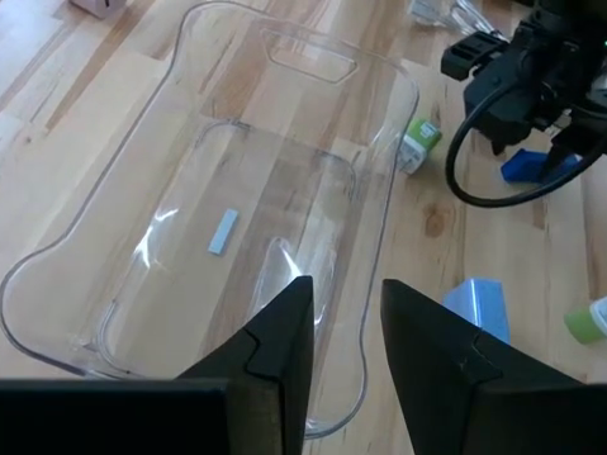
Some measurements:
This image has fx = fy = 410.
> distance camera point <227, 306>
301mm.
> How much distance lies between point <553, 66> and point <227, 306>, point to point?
284mm.
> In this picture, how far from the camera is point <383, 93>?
436mm.
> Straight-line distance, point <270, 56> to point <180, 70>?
91mm.
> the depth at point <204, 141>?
362mm.
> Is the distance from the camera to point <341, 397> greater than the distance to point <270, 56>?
No.
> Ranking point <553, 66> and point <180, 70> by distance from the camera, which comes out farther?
Point <180, 70>.
